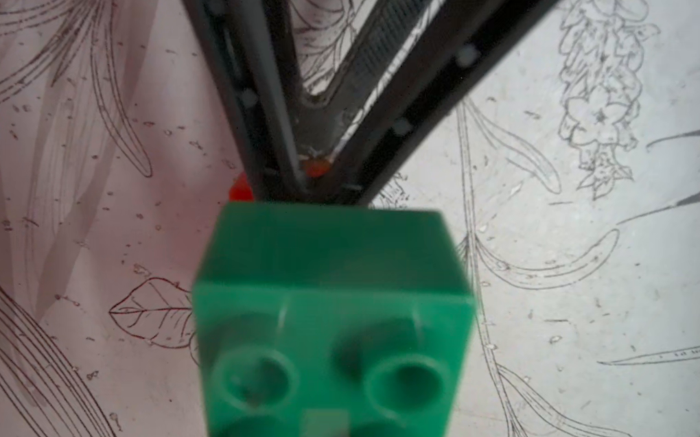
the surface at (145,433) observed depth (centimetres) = 19
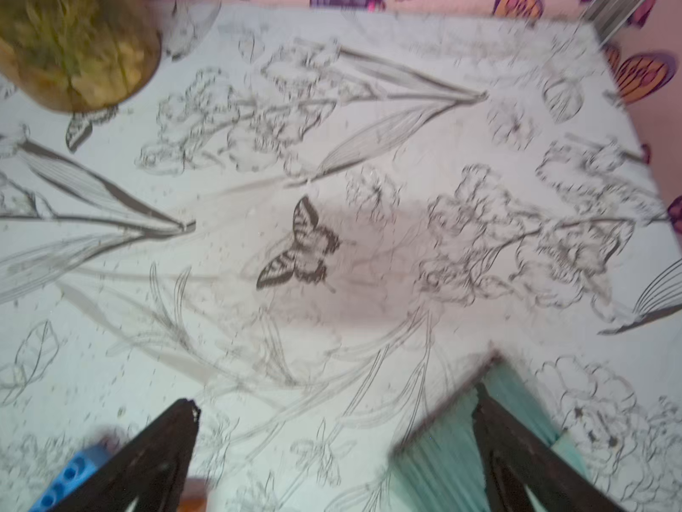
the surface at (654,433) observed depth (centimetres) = 23
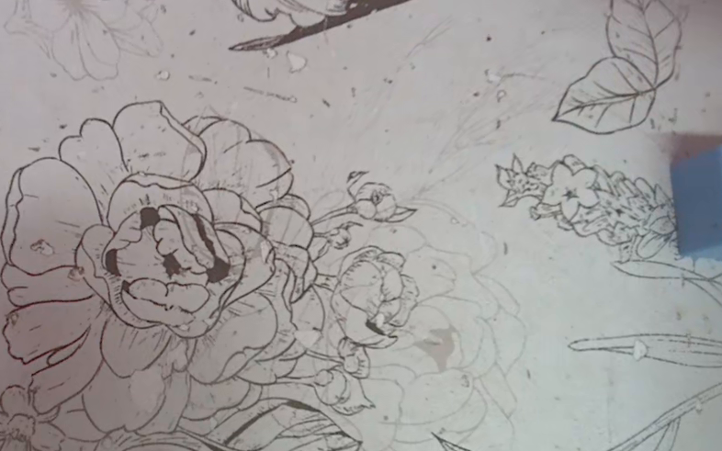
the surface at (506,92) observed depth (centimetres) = 26
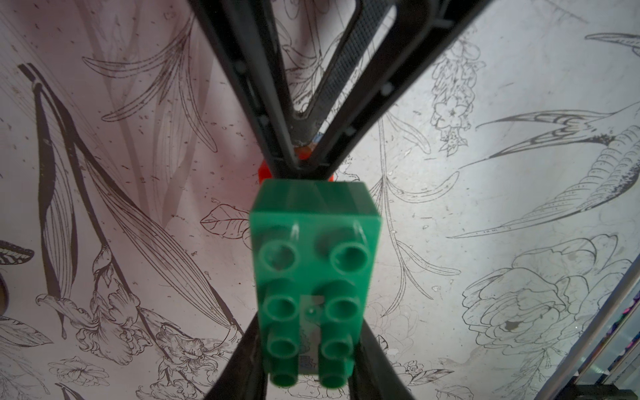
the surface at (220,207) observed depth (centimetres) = 17
